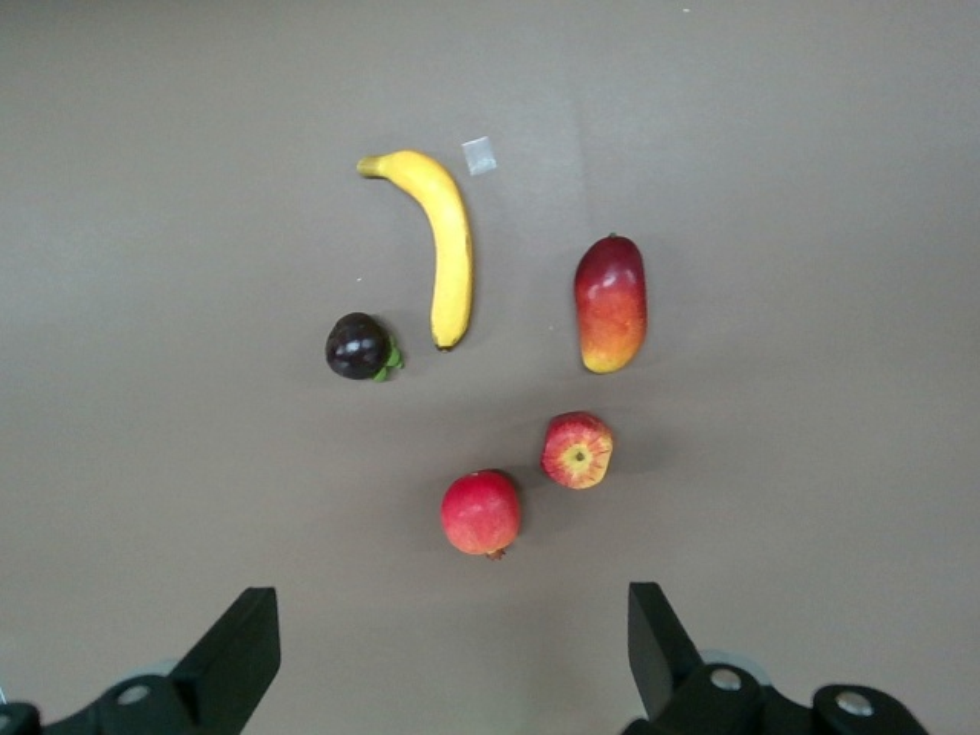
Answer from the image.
Suppose someone at the camera is told the apple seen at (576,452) is leftward of the banana. Were they told the truth? no
Seen from the reverse side of a transparent slide of this photo, which side of the apple is the banana on: left or right? right
In a Cartesian frame with y pointing up over the image, would subtracting the y of the banana from the y of the apple give a positive or negative number? negative
